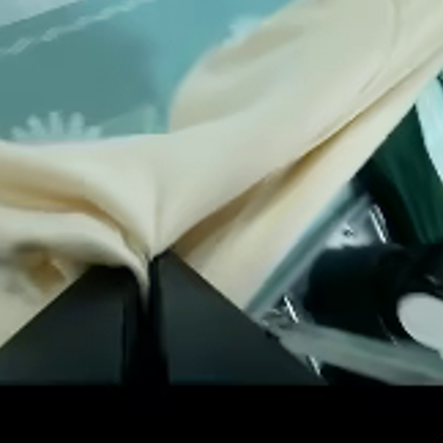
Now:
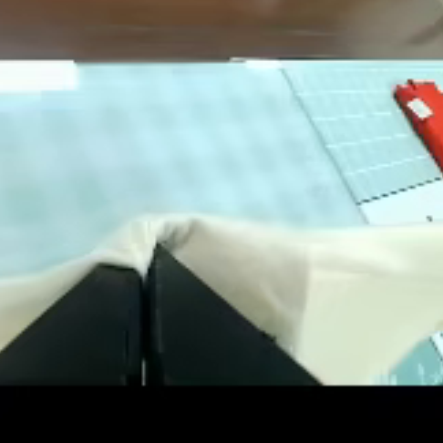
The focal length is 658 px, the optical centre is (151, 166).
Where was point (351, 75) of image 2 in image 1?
out of view
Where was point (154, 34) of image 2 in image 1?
out of view
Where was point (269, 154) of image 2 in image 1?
out of view
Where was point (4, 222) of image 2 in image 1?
out of view
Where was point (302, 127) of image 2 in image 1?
out of view
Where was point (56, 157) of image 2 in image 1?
out of view
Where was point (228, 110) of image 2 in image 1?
out of view
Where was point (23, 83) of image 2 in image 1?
out of view
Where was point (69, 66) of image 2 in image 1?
out of view
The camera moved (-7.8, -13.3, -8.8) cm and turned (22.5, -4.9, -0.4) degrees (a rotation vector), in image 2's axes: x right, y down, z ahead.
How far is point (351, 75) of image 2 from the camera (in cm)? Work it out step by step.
Match in image 1: out of view, so can't triangulate
Estimated depth ≈ 116.3 cm
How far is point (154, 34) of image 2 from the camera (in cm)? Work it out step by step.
Match in image 1: out of view, so can't triangulate
Estimated depth ≈ 85.8 cm
